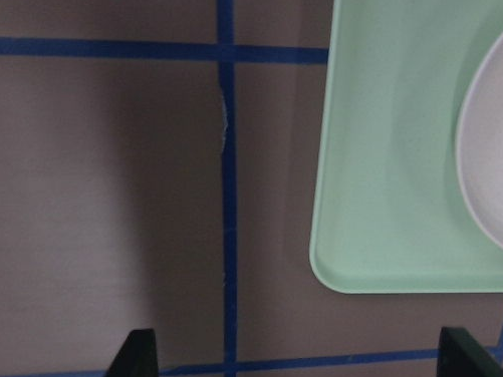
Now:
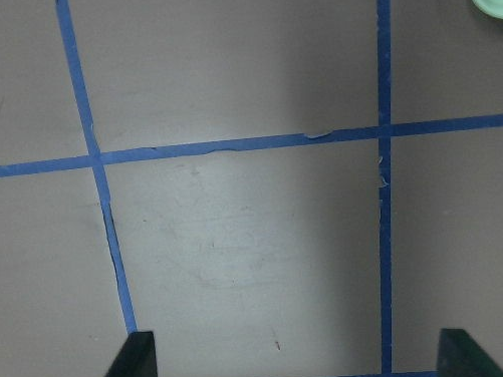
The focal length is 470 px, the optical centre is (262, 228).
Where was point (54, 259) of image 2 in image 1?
out of view
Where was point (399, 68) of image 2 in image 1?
[245, 317]
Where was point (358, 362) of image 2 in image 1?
out of view
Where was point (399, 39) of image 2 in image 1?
[246, 293]
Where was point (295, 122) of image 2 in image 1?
hidden
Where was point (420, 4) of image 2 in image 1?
[267, 265]
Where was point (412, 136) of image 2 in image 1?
[256, 372]
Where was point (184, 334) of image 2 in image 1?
out of view
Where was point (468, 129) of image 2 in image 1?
[309, 367]
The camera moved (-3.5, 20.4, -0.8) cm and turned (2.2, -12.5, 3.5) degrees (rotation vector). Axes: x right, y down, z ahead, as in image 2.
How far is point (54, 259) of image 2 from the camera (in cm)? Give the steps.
In image 1: out of view, so can't triangulate
Depth ≈ 42.7 cm
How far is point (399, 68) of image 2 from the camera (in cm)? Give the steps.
In image 1: (245, 317)
Lens distortion: small
Without the rotation = (245, 317) rotated by (-2.2, 12.5, -3.5) degrees = (355, 335)
Parallax in y = 335 - 68 = 267 px
Pixels from centre = 335 - 228 = 107 px
Depth = (focal length · move down - pixels from centre · move ahead) / parallax = (470 · 20.4 - 107 · (-0.8)) / 267 = (9588 - (-85.6)) / 267 = 9673.6 / 267 = 36.2 cm
